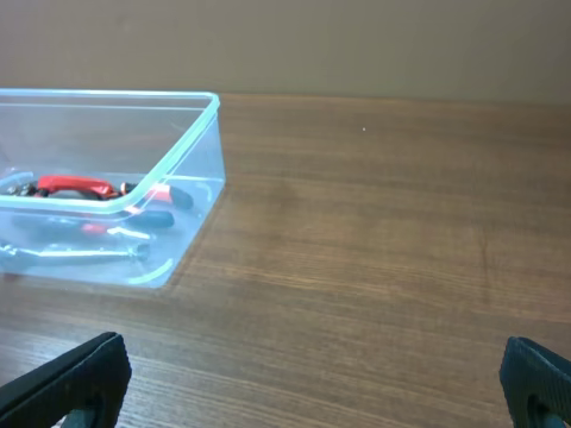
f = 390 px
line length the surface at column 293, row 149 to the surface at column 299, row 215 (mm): 132
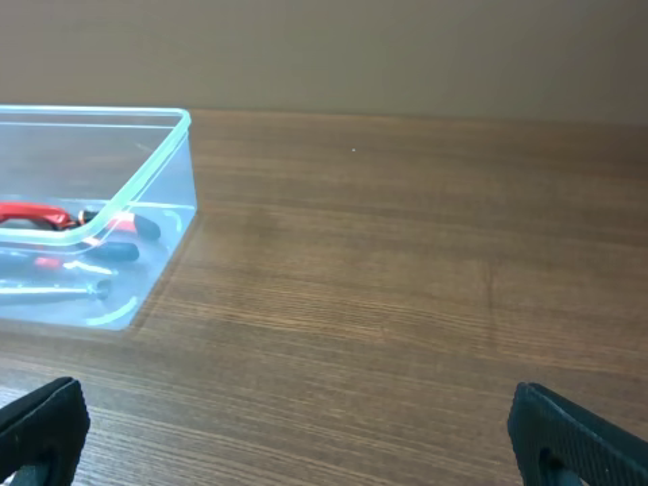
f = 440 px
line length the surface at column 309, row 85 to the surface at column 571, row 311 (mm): 429
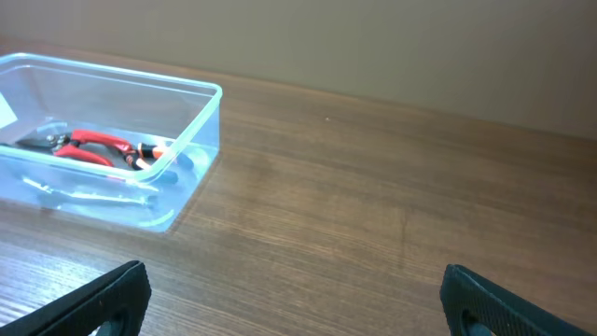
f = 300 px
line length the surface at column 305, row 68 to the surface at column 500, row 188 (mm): 400
